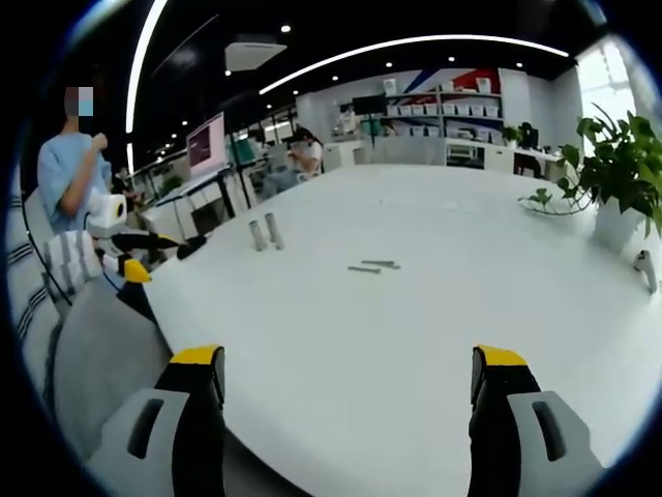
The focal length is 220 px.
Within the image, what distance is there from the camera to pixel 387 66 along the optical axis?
378.1cm

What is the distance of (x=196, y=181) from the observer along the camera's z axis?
0.679m

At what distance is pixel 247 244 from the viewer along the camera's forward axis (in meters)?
0.491

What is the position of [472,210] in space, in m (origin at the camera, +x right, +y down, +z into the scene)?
(0.320, -0.102, 0.467)

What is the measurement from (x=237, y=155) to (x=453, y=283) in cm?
206.8

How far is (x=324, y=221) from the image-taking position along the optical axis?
0.532m

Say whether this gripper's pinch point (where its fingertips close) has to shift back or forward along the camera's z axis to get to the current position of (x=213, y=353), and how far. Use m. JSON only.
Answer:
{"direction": "back", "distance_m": 0.049}

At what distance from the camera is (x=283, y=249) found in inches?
17.36

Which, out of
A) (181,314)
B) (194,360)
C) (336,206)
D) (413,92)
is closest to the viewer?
(194,360)

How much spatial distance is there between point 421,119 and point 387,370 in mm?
5382

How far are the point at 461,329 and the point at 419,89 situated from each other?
564.1cm

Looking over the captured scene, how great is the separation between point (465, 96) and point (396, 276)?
5.218 meters

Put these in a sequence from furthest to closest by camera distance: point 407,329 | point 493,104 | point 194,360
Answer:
point 493,104, point 407,329, point 194,360

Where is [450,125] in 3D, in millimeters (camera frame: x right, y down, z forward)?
(2400, -2808, 3847)

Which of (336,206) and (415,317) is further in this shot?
(336,206)

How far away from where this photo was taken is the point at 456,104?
348.3 centimetres

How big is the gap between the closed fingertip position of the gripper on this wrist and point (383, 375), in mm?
91

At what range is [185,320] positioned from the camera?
284 millimetres

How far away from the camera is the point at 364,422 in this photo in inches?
5.75

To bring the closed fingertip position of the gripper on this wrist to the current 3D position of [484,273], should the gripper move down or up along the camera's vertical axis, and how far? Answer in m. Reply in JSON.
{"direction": "up", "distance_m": 0.029}

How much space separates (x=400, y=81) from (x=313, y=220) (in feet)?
18.160

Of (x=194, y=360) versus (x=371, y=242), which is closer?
(x=194, y=360)

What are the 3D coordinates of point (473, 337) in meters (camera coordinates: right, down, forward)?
(0.144, 0.093, 0.197)

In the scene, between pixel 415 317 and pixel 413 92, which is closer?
pixel 415 317

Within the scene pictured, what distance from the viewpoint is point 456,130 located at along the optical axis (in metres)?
3.826

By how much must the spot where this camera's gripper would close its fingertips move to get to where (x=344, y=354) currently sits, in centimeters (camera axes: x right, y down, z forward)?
(-0.1, 4.7, 8.9)

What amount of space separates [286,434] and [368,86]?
5.970 meters
